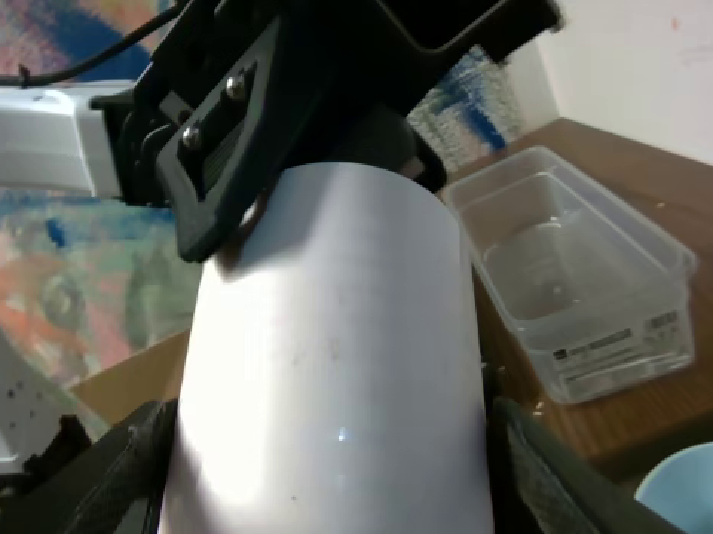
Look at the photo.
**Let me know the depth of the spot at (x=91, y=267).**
Its depth is about 38.9 inches.

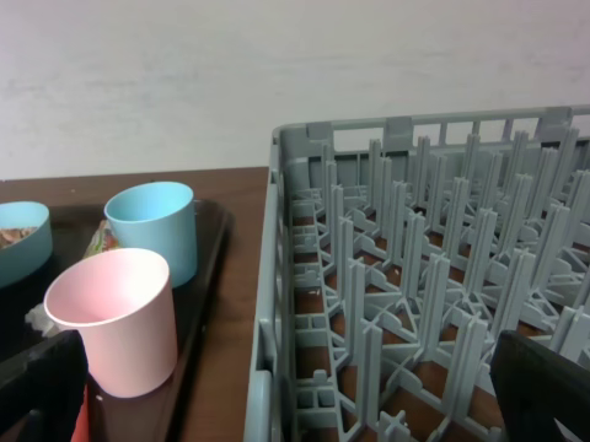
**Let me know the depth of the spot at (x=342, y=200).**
Its depth is about 15.6 inches.

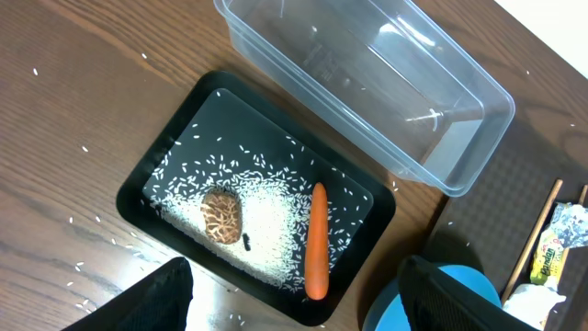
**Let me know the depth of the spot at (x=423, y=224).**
Its depth is about 16.2 inches.

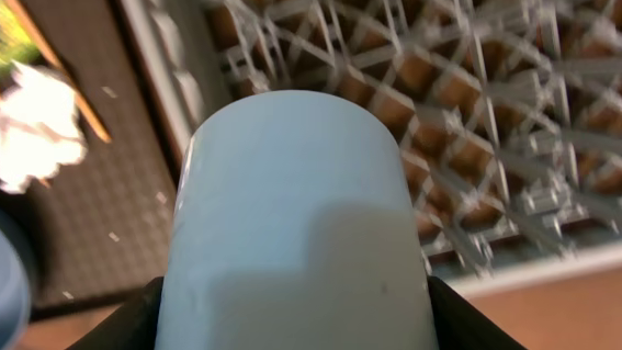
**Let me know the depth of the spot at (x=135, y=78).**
Its depth is about 12.1 inches.

